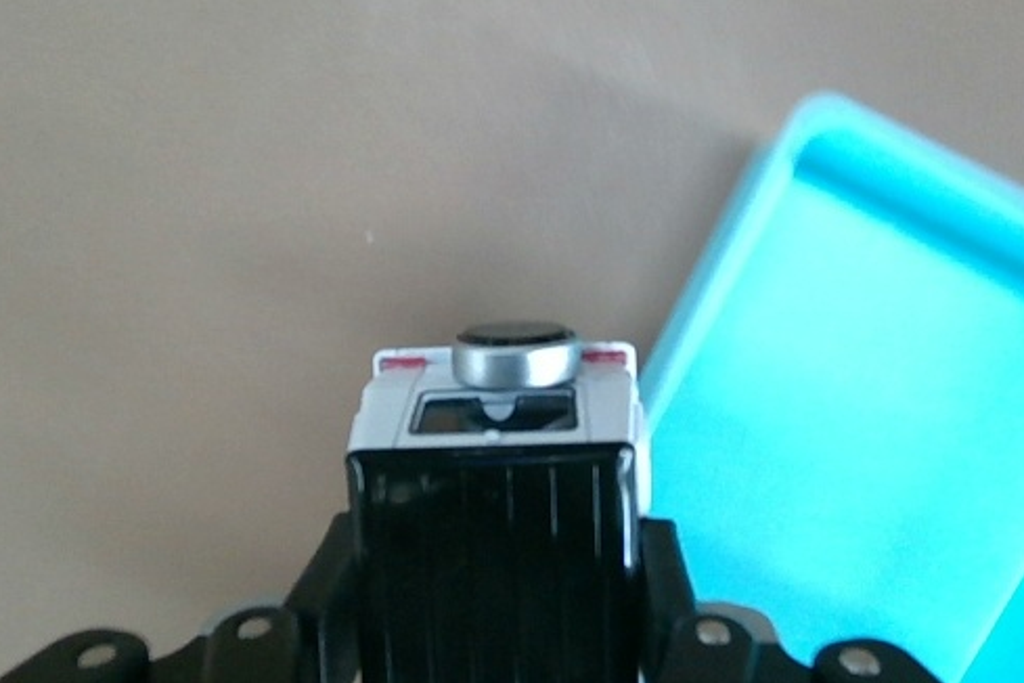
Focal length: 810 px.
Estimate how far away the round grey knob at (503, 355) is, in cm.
13.9
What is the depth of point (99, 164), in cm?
39.9
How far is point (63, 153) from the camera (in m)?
0.40
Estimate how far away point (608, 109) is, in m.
0.39
